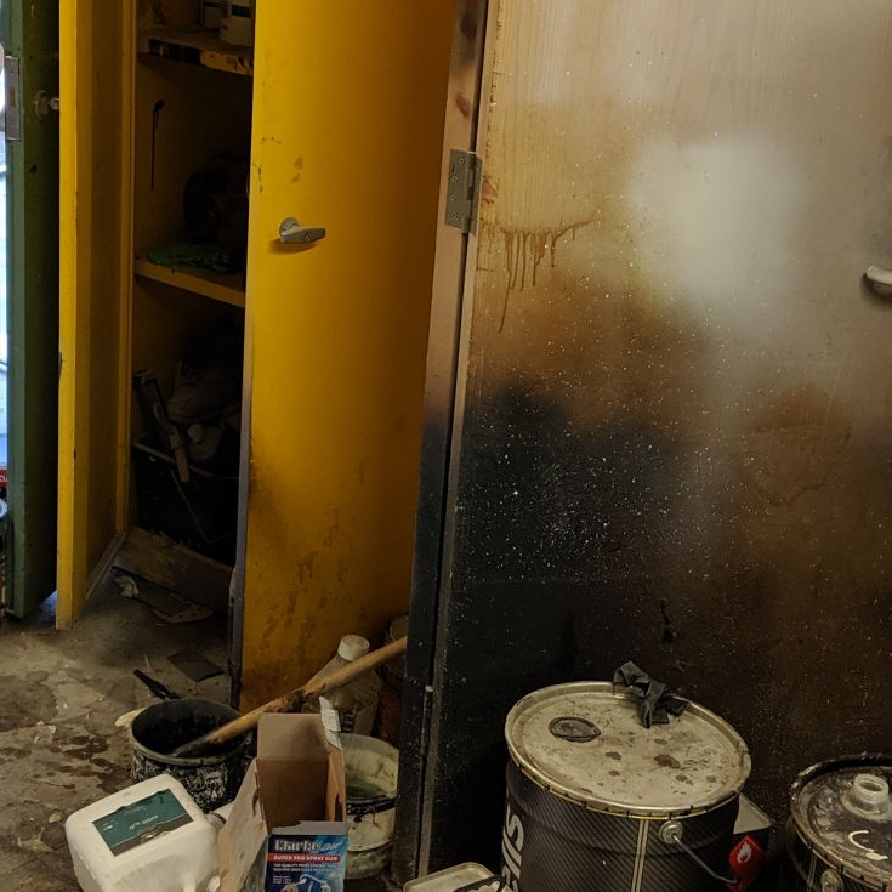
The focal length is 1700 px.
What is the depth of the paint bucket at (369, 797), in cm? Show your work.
Endpoints: (366, 735), (373, 878)
True span ≈ 22.6 cm
Apparent span = √((373 - 366)² + (878 - 735)²) = 143 px
Distance = focal length × true span / apparent span = 1700 × 22.6 / 143 = 268.7 cm
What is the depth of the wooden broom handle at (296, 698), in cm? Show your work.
Endpoints: (181, 751), (407, 643)
True span ≈ 40.6 cm
Apparent span = √((407 - 181)² + (751 - 643)²) = 250 px
Distance = focal length × true span / apparent span = 1700 × 40.6 / 250 = 276.1 cm
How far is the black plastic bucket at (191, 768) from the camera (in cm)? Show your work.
Endpoints: (130, 750), (255, 750)
True span ≈ 19.5 cm
Apparent span = 255 - 130 = 125 px
Distance = focal length × true span / apparent span = 1700 × 19.5 / 125 = 265.2 cm
